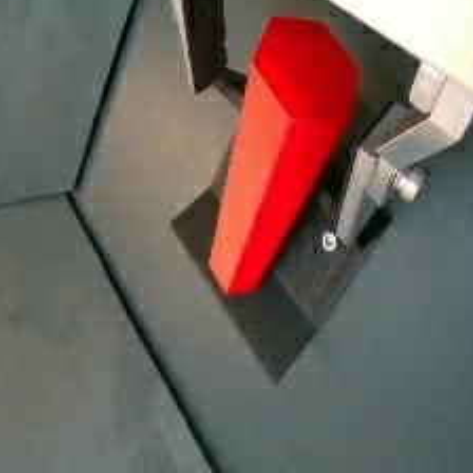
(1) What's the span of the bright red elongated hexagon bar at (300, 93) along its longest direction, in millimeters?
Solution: It comes to about 135 millimeters.
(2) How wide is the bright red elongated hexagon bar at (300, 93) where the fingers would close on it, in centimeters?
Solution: roughly 4 centimeters
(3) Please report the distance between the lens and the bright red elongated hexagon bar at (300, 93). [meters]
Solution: It's about 0.11 meters away.
